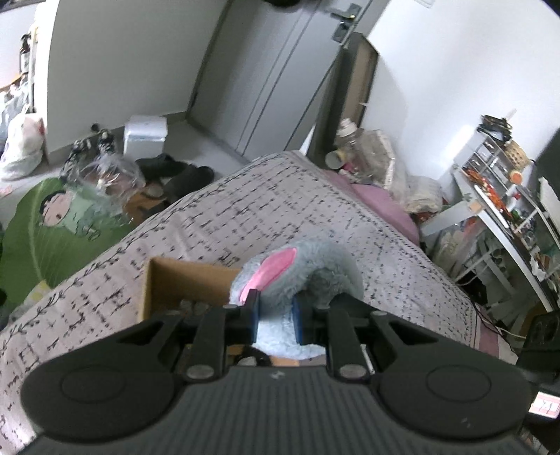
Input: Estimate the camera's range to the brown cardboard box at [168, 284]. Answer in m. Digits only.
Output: 0.284
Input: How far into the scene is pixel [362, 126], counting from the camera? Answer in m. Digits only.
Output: 1.044
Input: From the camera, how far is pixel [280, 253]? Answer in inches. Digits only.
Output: 6.0
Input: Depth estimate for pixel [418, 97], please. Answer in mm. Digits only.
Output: 856
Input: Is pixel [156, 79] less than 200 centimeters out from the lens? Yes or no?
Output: yes
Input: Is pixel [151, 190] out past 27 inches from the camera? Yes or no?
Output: yes
